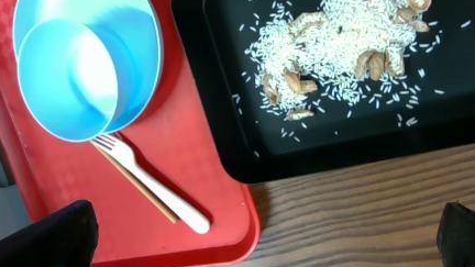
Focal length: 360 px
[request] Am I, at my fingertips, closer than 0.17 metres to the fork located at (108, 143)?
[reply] no
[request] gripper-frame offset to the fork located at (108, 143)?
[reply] left by 0.175 metres, then down by 0.145 metres, then forward by 0.256 metres
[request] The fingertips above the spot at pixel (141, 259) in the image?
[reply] yes
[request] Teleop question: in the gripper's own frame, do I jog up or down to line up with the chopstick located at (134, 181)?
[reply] down
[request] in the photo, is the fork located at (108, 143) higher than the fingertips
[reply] yes
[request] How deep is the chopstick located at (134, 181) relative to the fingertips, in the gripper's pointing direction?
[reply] approximately 0.238 metres
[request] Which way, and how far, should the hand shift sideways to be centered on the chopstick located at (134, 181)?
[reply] left by 0.146 metres
